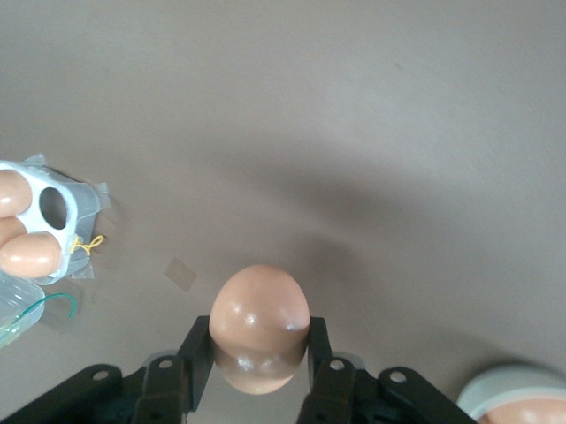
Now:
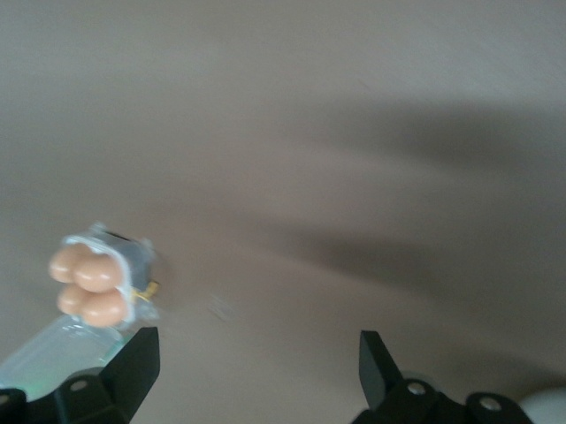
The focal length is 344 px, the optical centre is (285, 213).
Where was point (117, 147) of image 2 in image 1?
[90, 69]
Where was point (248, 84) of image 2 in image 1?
[279, 34]
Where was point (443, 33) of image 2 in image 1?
[481, 33]
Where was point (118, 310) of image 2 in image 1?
[47, 261]
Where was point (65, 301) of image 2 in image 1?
out of view
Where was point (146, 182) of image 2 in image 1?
[120, 116]
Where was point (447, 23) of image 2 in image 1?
[486, 25]
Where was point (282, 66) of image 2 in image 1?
[321, 25]
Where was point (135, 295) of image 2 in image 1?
[76, 245]
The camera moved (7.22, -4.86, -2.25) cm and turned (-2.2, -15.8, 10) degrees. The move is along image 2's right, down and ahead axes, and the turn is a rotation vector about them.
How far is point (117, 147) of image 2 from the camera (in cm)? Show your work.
Match in image 1: (90, 69)
Lens distortion: small
With the camera's turn undone = (90, 69) rotated by (2.2, 15.8, -10) degrees = (179, 96)
Shift in x = 179 - 117 = 62 px
Pixels from centre = 179 - 285 = -106 px
Depth = (focal length * move right - pixels from centre * move ahead) / shift = (344 * 7.22 - (-106) * (-2.25)) / 62 = (2483.68 - 238.5) / 62 = 2245.18 / 62 = 36.2 cm
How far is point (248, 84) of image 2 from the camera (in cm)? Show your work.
Match in image 1: (279, 34)
Lens distortion: small
With the camera's turn undone = (279, 34) rotated by (2.2, 15.8, -10) degrees = (342, 8)
Shift in x = 342 - 248 = 94 px
Pixels from centre = 342 - 285 = 57 px
Depth = (focal length * move right - pixels from centre * move ahead) / shift = (344 * 7.22 - 57 * (-2.25)) / 94 = (2483.68 - (-128.25)) / 94 = 2611.93 / 94 = 27.8 cm
